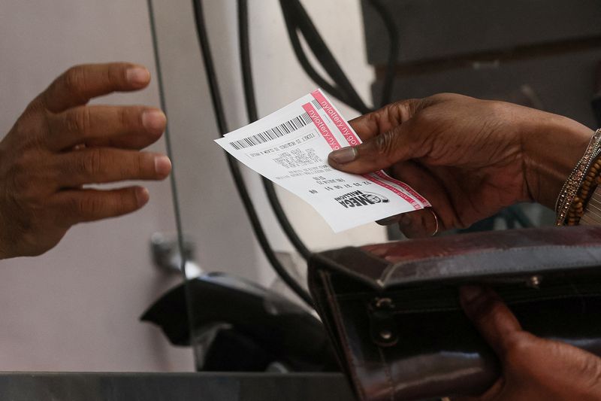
Query: Length of the barcode at (273, 132)? Give it in millimeters.
Result: 52
Query: Can u tell how long the white paper ticket at (309, 168) is
Give it in millimeters.
Result: 117
Query: At what distance from the camera does the barcode at (273, 132) appear? Give it in millimeters.
Result: 647
Query: Could you estimate how far the white paper ticket at (309, 168) is from the camera? Give it in millimeters.
Result: 631
